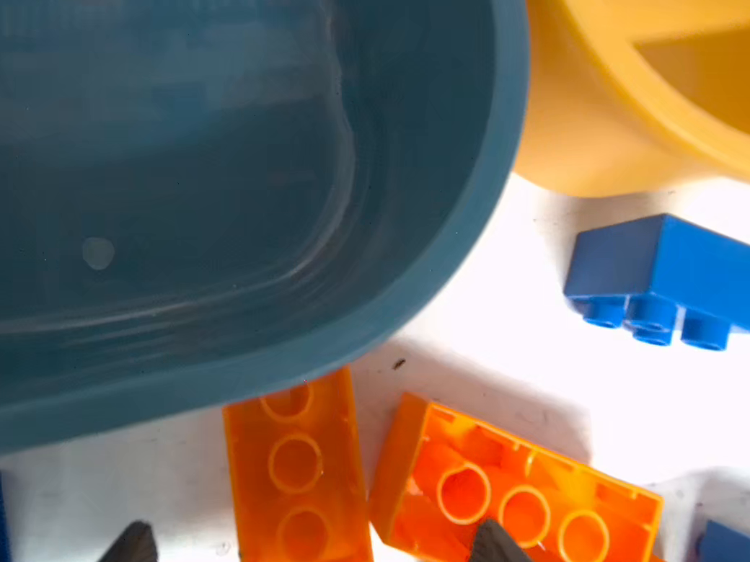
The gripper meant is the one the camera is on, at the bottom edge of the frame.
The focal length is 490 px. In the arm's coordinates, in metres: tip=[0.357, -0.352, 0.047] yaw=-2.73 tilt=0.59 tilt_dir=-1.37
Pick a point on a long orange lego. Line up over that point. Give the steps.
Long orange lego: pixel (291, 431)
Where the gripper would land: (297, 518)
Offset right in the image ≈ -0.001 m
Offset up in the image ≈ 0.018 m
Image right, in the arm's axes = (cos(yaw), sin(yaw)) = (cos(-2.73), sin(-2.73)) = (-0.916, -0.400)
Image up, in the arm's axes = (-sin(yaw), cos(yaw)) = (0.400, -0.916)
Move = offset right * image right + offset up * image up = -0.001 * (-0.916, -0.400) + 0.018 * (0.400, -0.916) = (0.008, -0.016) m
Goal = tip + move = (0.357, -0.352) + (0.008, -0.016) = (0.365, -0.368) m
Distance to move = sqrt(0.008^2 + (-0.016)^2) = 0.018 m
Lined up before moving (within 0.02 m)? 0.018 < 0.02, so yes
